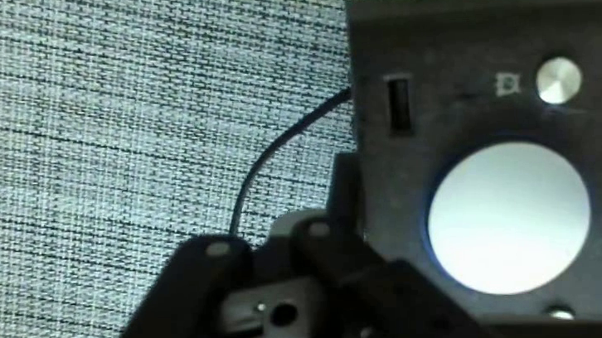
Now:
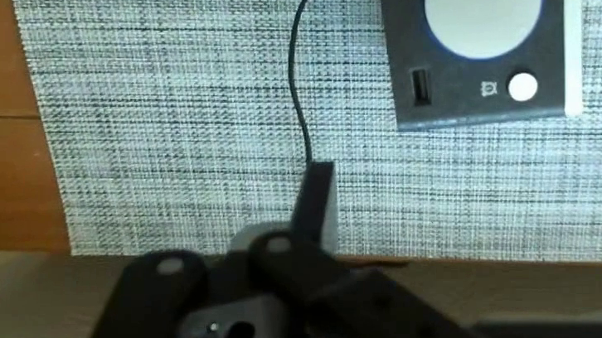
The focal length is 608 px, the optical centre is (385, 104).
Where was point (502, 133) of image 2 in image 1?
hidden
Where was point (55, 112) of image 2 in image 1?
out of view
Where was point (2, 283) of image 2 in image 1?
out of view
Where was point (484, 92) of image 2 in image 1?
hidden
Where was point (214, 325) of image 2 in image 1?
on the gripper
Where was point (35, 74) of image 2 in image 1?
out of view
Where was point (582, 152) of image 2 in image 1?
out of view
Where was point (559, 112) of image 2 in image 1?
out of view
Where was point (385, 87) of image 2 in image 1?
hidden
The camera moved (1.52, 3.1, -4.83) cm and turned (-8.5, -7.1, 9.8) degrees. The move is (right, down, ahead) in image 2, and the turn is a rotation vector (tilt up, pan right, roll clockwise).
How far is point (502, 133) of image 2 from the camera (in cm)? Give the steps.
Same point in image 1: hidden, so can't triangulate
Depth ~ 29.2 cm
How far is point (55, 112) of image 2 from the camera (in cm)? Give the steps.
Same point in image 1: out of view, so can't triangulate
Depth ~ 29.8 cm
